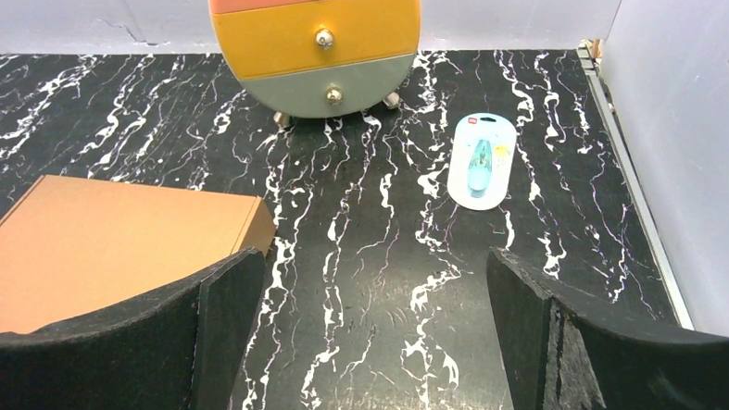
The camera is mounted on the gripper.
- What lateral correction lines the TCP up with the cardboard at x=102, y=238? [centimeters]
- Left: 27.5 cm
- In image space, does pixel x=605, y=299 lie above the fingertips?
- No
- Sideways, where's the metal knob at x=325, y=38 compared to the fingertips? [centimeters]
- Left: 6.3 cm
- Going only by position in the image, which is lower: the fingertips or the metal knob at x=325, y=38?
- The fingertips
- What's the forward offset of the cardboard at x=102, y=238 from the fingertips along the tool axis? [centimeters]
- 14.9 cm
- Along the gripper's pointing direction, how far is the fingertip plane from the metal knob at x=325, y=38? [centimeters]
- 34.7 cm
